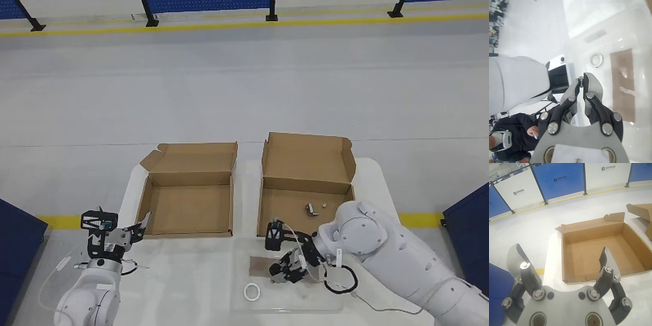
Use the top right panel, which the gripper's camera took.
pixel column 596, row 100 distance to camera	81 mm.
distance camera to the bolt at column 580, row 81	120 mm.
camera range to pixel column 539, row 4	1493 mm.
deeper of pixel column 627, row 15 and pixel column 503, row 83	Pixel column 503, row 83.
pixel column 566, row 96 vs pixel column 625, row 34 farther	Pixel column 625, row 34.
measured distance pixel column 627, row 15 to the bolt at column 580, row 81	151 mm.
pixel column 593, row 69 observed depth	255 mm.
line length pixel column 566, row 96 to pixel column 625, row 34	237 mm.
